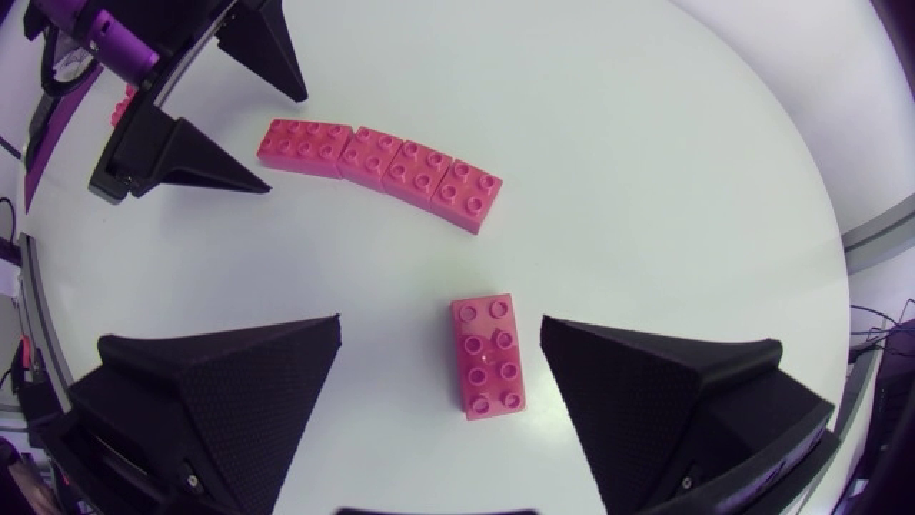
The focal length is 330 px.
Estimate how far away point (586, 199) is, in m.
0.20
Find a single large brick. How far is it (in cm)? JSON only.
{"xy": [493, 355], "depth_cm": 15.3}
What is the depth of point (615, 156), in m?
0.21
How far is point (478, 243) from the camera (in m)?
0.19
